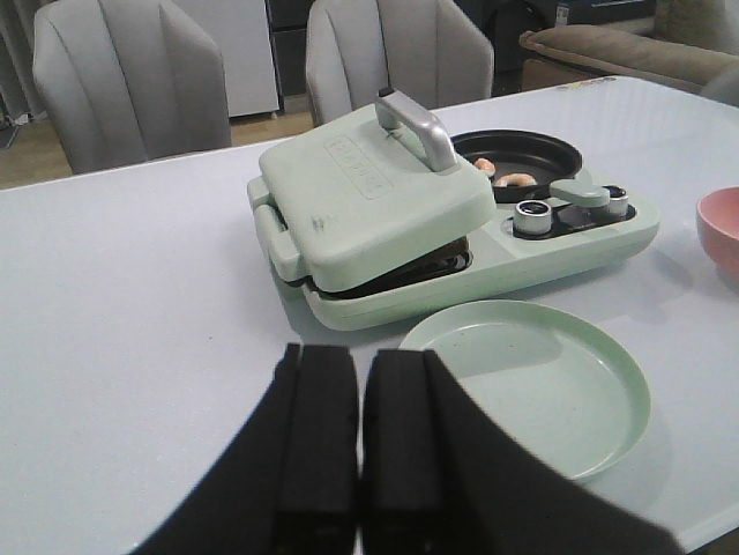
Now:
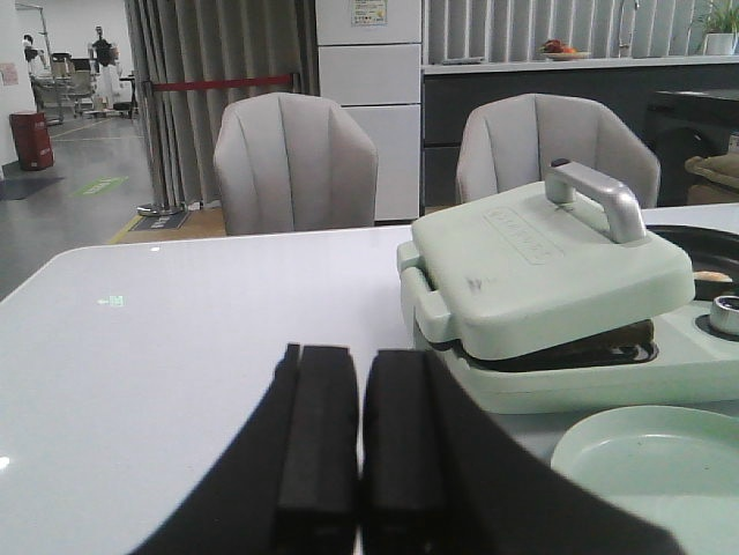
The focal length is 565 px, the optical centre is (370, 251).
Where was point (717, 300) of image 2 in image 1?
[518, 206]
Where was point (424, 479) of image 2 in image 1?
on the gripper
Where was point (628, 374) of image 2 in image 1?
[449, 282]
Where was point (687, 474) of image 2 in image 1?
[497, 354]
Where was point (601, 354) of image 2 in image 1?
[429, 267]
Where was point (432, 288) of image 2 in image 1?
[283, 226]
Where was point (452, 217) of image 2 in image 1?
[296, 149]
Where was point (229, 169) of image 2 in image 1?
[54, 85]
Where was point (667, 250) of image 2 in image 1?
[473, 176]
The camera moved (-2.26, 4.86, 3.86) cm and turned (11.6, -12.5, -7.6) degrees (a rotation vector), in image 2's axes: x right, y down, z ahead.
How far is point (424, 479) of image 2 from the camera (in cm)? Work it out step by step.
Same point in image 1: it moves with the camera, so can't triangulate
Depth by eye ≈ 8.2 cm
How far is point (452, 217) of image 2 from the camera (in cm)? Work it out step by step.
Same point in image 1: (296, 149)
Lens distortion: small
Without the rotation = (296, 149) rotated by (-11.6, 12.5, 7.6) degrees = (426, 264)
Disparity in y = 264 - 217 = 47 px
Pixels from centre = 264 - 251 = 13 px
Depth = (focal length · move down - pixels from centre · move ahead) / disparity = (565 · 4.86 - 13 · 3.86) / 47 = (2745.9 - 50.18) / 47 = 2695.72 / 47 = 57.4 cm
